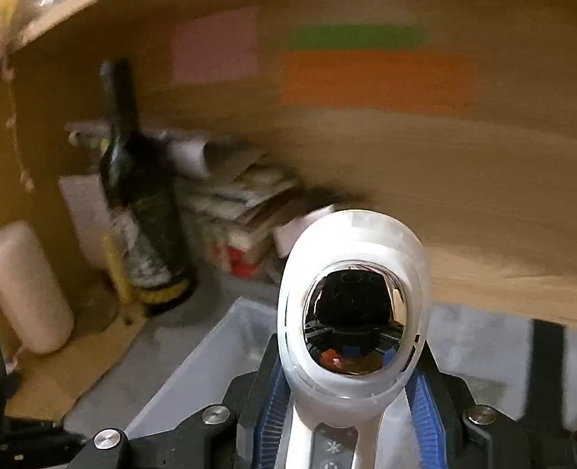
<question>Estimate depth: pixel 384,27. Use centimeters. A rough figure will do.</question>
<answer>31 cm.</answer>
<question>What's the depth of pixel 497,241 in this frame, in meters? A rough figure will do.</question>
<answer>0.34 m.</answer>
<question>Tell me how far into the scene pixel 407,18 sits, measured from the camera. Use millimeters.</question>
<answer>293 mm.</answer>
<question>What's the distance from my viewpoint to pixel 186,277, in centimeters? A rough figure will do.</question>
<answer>38 cm.</answer>
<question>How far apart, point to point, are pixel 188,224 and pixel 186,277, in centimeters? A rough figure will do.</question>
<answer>6 cm.</answer>
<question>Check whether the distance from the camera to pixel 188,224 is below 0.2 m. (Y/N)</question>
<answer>N.</answer>
